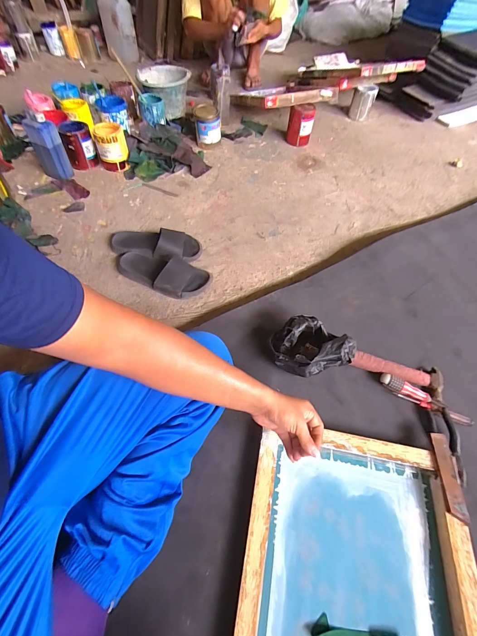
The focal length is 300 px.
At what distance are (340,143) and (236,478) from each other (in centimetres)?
143.4

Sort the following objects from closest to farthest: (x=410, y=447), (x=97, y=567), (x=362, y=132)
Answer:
(x=97, y=567)
(x=410, y=447)
(x=362, y=132)

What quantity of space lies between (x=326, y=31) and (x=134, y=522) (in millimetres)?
2796

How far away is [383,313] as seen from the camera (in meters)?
0.82

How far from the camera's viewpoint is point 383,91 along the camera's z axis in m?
1.43

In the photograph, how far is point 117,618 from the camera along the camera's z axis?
1.483 ft

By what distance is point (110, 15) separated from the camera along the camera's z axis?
4.444ft

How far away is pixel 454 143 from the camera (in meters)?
1.34

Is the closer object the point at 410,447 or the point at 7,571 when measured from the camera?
the point at 7,571

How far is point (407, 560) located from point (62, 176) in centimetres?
138.1

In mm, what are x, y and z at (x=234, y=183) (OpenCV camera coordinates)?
(-17, -524, 1161)

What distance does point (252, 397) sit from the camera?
48.5cm

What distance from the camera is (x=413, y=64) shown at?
4.224 ft

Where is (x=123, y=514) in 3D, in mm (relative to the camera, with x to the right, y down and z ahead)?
(-182, 311, 473)

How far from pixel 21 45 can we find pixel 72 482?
6.141ft

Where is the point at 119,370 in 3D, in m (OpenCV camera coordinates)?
(-0.163, 0.073, 0.411)

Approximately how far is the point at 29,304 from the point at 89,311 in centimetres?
6.6

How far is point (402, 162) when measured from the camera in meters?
1.27

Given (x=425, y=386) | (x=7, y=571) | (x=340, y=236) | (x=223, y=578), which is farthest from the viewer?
(x=340, y=236)

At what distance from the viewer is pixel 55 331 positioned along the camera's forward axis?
1.019 feet

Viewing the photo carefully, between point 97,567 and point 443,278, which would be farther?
point 443,278

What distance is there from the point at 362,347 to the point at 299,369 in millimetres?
212

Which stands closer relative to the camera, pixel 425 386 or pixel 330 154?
pixel 425 386
